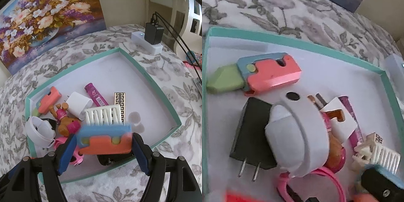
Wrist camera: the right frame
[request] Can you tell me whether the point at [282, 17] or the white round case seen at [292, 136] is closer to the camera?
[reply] The white round case seen at [292, 136] is nearer the lens.
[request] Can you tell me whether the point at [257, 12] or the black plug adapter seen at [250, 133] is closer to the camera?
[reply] The black plug adapter seen at [250, 133] is nearer the lens.
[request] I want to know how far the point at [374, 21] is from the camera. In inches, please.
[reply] I'd estimate 22.8 in.
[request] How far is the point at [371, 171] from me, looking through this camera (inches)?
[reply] The camera is 6.2 in from the point at [371, 171].
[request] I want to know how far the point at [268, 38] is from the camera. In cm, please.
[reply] Maybe 22.3 cm.
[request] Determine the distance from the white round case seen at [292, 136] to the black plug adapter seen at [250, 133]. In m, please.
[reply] About 0.040 m apart.
